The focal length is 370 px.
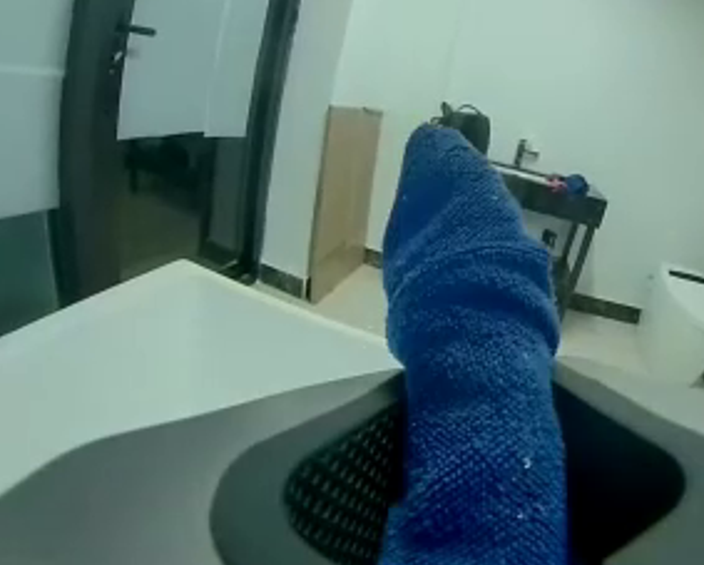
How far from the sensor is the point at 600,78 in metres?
1.621

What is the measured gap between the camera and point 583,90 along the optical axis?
1694mm

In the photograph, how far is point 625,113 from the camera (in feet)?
5.369

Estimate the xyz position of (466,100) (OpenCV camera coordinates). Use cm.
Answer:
(65.1, -108.9, 199.8)

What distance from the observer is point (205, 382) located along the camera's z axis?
106.6 cm

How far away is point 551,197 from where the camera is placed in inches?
62.65

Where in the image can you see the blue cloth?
(473, 401)

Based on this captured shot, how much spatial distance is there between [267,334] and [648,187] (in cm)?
221.8

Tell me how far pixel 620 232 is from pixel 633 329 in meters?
0.652

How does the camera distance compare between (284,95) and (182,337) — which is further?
(284,95)

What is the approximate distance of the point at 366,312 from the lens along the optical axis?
201.4 centimetres

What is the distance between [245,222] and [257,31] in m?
0.884

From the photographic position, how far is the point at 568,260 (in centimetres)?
194.6

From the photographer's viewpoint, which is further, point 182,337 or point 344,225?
point 344,225

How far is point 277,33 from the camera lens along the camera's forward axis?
4.827 ft

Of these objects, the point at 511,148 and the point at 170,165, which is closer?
the point at 170,165

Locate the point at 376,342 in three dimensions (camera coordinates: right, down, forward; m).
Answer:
(0.053, 0.134, 0.862)

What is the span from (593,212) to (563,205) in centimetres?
16.0
